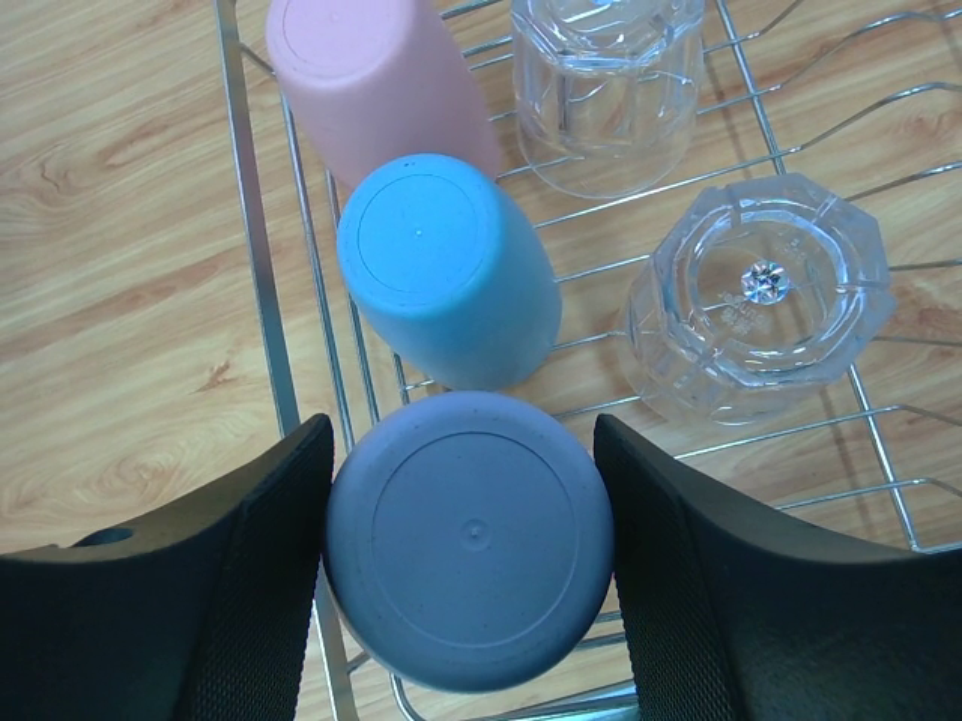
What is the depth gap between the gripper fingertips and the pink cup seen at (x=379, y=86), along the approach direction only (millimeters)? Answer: Approx. 104 mm.
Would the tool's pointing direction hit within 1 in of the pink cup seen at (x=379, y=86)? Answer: No.
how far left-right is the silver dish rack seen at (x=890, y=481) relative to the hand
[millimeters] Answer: Estimate: 183 mm right.
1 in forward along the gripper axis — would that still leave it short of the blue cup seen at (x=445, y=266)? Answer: Yes.
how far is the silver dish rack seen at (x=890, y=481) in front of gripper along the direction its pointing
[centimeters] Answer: 4.1 cm ahead.
